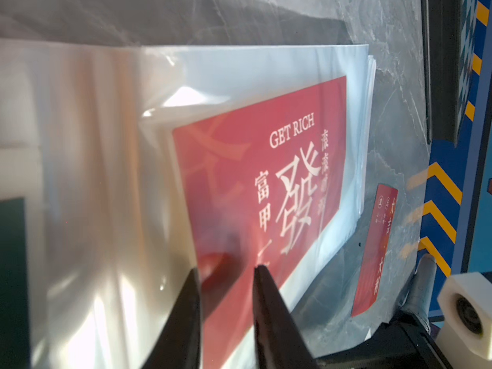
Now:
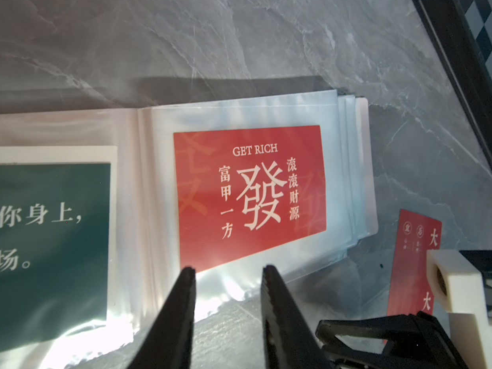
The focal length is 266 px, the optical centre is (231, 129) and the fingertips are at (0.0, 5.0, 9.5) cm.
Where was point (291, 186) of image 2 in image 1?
[323, 171]
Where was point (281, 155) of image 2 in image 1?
[317, 129]
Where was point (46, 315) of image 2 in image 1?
out of view
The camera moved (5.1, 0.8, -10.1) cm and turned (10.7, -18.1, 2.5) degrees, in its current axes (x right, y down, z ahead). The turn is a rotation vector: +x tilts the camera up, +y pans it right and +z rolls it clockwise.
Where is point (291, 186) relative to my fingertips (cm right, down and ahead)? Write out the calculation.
Same point in image 1: (323, 171)
Lens distortion: small
With the camera's turn undone = (323, 171) rotated by (-10.7, 18.1, -2.5) degrees = (445, 231)
Disparity in x = 445 - 291 = 154 px
Pixels from centre = 445 - 231 = 214 px
Depth = (focal length * move right - pixels from centre * move ahead) / disparity = (266 * 5.1 - 214 * (-10.1)) / 154 = (1356.6 - (-2161.4)) / 154 = 3518 / 154 = 22.8 cm
Right of the camera ≈ 5.2 cm
Down from the camera ≈ 4.6 cm
Offset = (right, down, depth) - fingertips = (5.2, 4.6, 22.8) - (0.0, 5.0, 9.5) = (5.2, -0.4, 13.3) cm
Between the fingers? no
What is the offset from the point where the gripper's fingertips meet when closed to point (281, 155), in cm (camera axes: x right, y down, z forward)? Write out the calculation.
Same point in image 1: (317, 129)
Lens distortion: small
With the camera's turn undone = (317, 129) rotated by (-10.7, 18.1, -2.5) degrees = (428, 178)
Disparity in x = 428 - 281 = 147 px
Pixels from centre = 428 - 231 = 197 px
Depth = (focal length * move right - pixels from centre * move ahead) / disparity = (266 * 5.1 - 197 * (-10.1)) / 147 = (1356.6 - (-1989.7)) / 147 = 3346.3 / 147 = 22.8 cm
Right of the camera = (x - centre x) * depth / focal length = (281 - 231) * 22.8 / 266 = 4.3 cm
Down from the camera = (y - centre y) * depth / focal length = (155 - 129) * 22.8 / 266 = 2.2 cm
Offset = (right, down, depth) - fingertips = (4.3, 2.2, 22.8) - (0.0, 5.0, 9.5) = (4.3, -2.8, 13.3) cm
Between the fingers? no
